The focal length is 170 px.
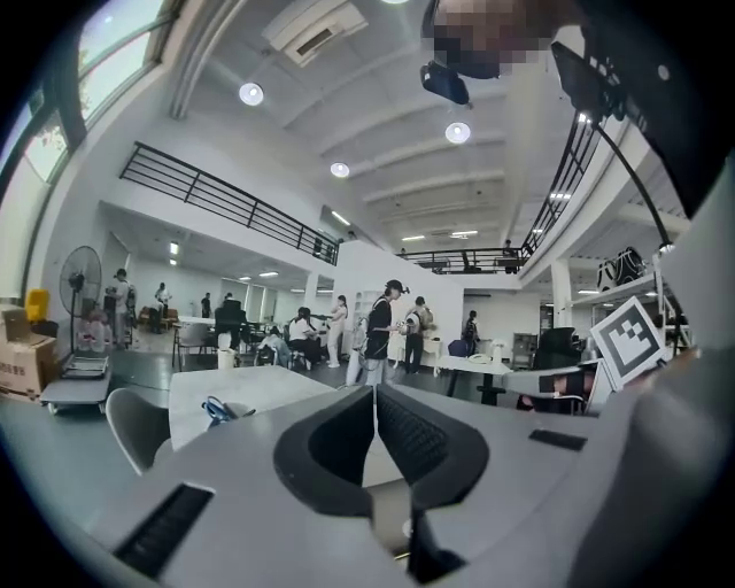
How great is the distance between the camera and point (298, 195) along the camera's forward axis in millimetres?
4383

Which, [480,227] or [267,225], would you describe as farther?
[480,227]

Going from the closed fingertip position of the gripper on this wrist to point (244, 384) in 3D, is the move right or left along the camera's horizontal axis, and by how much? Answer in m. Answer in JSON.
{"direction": "left", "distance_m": 0.610}

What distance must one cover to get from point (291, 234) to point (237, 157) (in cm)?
239.7

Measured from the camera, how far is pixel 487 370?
1275 mm

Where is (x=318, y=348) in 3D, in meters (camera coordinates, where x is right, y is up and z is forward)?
(-1.055, -1.044, 3.293)

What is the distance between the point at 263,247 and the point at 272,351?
2.555 m

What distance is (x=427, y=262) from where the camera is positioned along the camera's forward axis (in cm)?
566.8

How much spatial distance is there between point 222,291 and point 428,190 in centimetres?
848.1

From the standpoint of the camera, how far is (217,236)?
2.632 meters

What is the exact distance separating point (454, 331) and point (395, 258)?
2397mm

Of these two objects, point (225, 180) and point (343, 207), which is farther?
point (343, 207)

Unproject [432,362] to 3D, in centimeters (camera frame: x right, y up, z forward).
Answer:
(139.4, -151.7, 371.3)

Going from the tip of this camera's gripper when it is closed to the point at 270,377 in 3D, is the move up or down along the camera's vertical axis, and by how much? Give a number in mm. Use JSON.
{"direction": "down", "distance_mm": 385}

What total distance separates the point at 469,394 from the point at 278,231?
18.205 ft

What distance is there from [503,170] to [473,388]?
6.060 m

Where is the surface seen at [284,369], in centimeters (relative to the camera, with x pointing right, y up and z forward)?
(-54.8, -45.8, 97.3)

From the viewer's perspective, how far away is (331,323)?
3.682m

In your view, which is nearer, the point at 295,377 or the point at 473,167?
the point at 295,377

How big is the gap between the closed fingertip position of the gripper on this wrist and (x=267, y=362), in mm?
2768

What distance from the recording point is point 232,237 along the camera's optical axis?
2.905 m

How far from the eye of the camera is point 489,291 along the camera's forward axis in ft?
15.192

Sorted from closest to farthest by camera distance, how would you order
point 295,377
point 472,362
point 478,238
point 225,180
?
point 295,377, point 472,362, point 225,180, point 478,238

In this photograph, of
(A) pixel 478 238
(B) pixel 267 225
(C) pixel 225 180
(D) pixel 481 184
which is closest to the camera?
(C) pixel 225 180

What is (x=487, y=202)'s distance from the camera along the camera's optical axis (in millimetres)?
5136

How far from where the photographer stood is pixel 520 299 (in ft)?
14.122

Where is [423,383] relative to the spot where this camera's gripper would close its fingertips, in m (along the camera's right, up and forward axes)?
(0.981, -1.613, 2.940)
